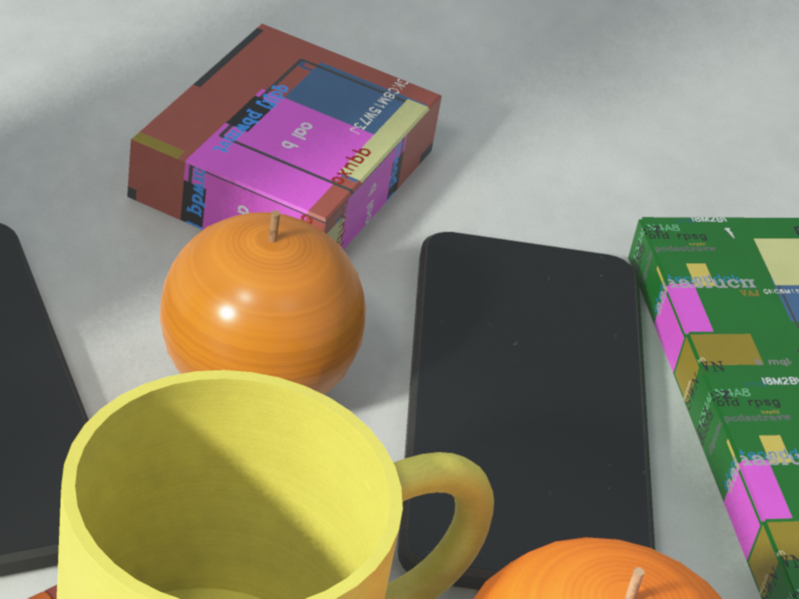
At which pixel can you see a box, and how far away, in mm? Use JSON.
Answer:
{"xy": [284, 139], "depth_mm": 659}

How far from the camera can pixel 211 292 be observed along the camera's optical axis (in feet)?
1.839

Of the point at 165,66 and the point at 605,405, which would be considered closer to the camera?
the point at 605,405

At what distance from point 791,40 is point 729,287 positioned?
7.66 inches

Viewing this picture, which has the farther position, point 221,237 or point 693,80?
point 693,80

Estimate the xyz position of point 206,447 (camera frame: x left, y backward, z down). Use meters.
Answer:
(0.049, -0.499, 0.037)

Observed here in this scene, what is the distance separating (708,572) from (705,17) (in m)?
0.308

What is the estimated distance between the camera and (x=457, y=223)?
680 mm

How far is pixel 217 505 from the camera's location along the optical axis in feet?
1.687

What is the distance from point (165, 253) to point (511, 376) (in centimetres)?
12.3

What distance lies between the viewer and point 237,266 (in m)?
0.562

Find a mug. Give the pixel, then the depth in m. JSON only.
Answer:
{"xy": [250, 498], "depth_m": 0.512}

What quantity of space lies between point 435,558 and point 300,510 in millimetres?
38

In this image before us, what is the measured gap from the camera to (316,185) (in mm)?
642

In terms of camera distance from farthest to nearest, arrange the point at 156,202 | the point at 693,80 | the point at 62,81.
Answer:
the point at 693,80
the point at 62,81
the point at 156,202

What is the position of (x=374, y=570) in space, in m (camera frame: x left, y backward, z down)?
(0.006, -0.444, 0.061)

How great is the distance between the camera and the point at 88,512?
18.96 inches

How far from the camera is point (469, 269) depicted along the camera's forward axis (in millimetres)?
648

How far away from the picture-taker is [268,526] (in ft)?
1.696
